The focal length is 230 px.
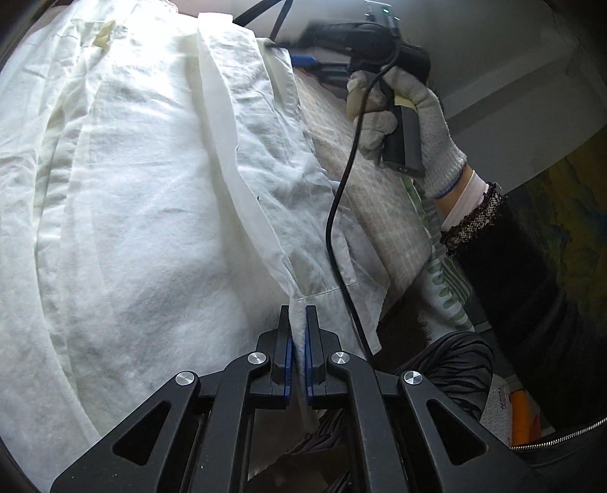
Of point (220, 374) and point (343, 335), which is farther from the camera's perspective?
point (343, 335)

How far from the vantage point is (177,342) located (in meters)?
0.076

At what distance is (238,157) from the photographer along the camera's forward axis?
0.434 ft

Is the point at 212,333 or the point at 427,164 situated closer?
the point at 212,333

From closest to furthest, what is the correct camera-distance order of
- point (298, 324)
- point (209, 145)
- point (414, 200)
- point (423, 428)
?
point (423, 428), point (298, 324), point (209, 145), point (414, 200)

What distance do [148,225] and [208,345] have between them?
57 millimetres

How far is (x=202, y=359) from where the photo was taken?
0.263ft

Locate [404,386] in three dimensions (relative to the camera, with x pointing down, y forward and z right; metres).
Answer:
(0.043, 0.061, 0.034)

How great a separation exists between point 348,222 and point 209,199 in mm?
135

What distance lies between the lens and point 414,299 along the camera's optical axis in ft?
2.246

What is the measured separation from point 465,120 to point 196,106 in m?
1.596

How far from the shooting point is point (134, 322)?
6.6 cm

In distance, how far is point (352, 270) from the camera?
0.180m

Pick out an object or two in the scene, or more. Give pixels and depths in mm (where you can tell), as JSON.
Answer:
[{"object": "black cable", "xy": [329, 229]}, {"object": "white shirt", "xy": [151, 190], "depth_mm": 93}]

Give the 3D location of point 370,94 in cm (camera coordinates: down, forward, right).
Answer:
(-15.2, 18.2, 6.8)

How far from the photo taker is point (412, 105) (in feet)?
0.586

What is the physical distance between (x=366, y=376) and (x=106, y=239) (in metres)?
0.109

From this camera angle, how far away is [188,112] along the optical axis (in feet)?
0.423
